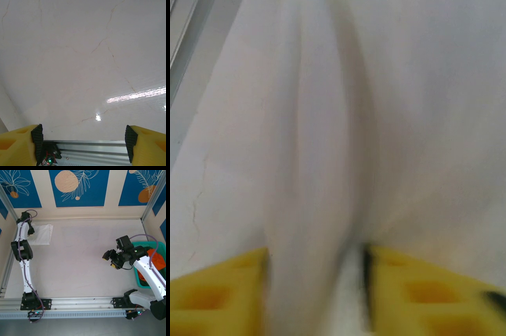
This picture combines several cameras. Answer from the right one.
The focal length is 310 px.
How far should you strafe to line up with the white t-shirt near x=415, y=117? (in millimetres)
From here, 32 millimetres right.
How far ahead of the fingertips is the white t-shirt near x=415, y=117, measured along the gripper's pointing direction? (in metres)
About 0.028 metres along the axis.
